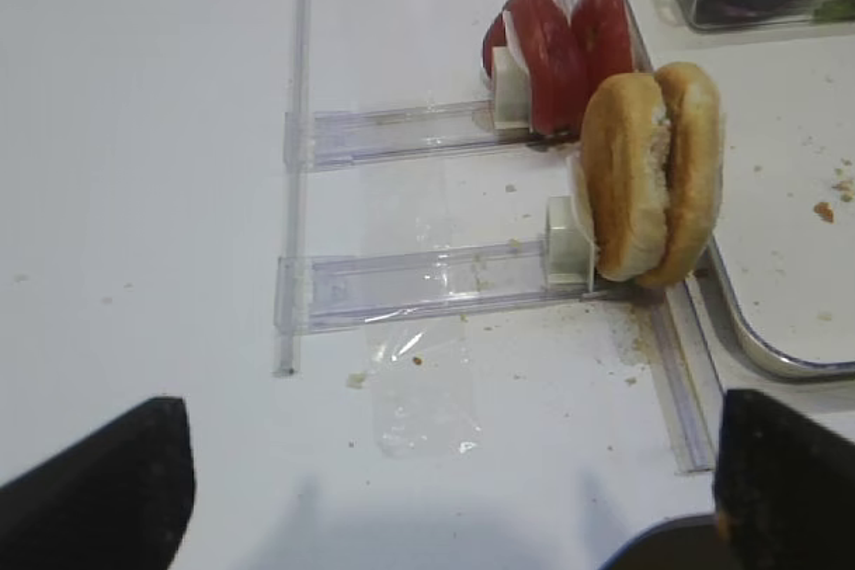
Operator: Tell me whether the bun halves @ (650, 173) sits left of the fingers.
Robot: nope
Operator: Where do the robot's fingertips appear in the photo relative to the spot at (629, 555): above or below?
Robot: above
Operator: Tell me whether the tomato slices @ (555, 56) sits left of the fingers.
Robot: nope
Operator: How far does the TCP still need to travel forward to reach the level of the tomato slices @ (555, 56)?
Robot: 246 millimeters
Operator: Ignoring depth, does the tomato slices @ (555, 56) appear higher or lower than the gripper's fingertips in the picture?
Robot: higher
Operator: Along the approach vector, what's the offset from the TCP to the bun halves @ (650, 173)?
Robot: 147 millimeters
